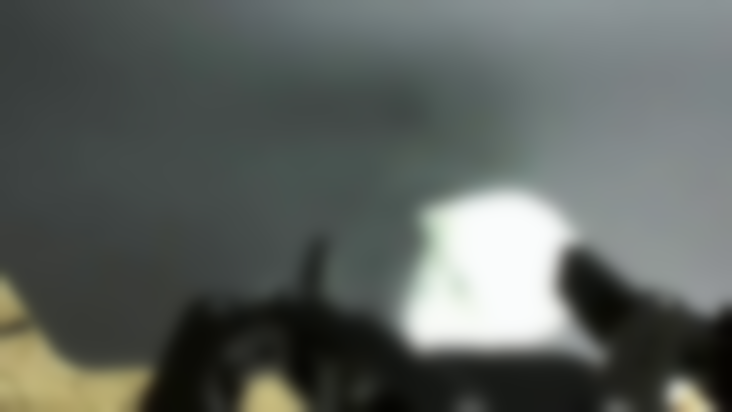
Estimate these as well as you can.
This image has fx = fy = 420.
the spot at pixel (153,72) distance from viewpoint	0.443 m.
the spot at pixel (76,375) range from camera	1.969 m.
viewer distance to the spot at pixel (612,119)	0.460 m.
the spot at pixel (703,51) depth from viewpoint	0.422 m.
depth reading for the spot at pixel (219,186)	0.514 m.
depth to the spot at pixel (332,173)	0.502 m.
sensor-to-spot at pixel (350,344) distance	0.088 m.
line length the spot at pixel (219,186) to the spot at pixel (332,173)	0.141 m.
